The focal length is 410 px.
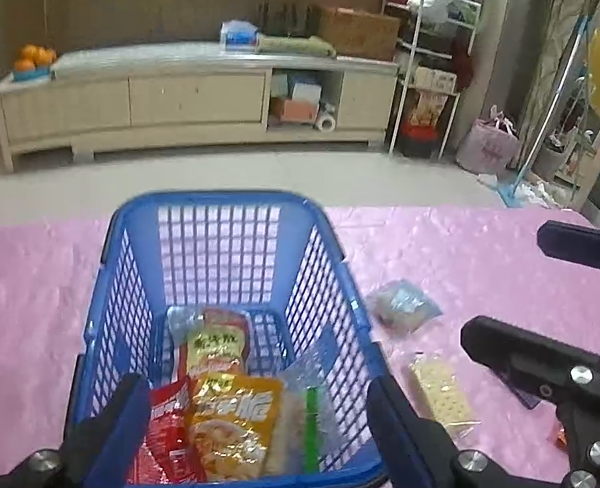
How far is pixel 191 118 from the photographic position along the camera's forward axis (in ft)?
5.090

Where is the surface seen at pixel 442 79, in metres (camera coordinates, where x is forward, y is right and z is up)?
(1.674, 0.661, 0.750)

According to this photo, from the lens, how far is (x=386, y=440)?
0.094m

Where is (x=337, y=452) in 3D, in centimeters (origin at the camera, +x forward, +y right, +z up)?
(23.5, 2.6, -13.2)

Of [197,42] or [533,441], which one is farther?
[197,42]

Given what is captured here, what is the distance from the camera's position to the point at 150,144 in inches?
61.37

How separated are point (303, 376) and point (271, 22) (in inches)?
70.24

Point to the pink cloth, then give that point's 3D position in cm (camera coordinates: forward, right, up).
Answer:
(18, 331), at (33.9, -28.9, -8.7)

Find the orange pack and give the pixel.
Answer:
(233,427)

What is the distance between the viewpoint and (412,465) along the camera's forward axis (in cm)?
7.8

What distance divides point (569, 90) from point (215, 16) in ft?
6.175

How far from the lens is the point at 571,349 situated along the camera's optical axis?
10.2 centimetres

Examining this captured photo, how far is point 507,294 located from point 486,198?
1.369 metres

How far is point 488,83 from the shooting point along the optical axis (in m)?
1.731

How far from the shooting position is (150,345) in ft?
1.169

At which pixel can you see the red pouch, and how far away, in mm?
(165,435), 236 mm

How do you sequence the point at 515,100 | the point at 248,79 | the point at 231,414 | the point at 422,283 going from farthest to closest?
1. the point at 515,100
2. the point at 248,79
3. the point at 422,283
4. the point at 231,414

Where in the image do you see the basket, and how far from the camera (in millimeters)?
[230, 219], 365 millimeters

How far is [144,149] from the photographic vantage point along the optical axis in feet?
5.287

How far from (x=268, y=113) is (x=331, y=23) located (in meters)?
0.492

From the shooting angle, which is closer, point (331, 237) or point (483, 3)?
point (331, 237)
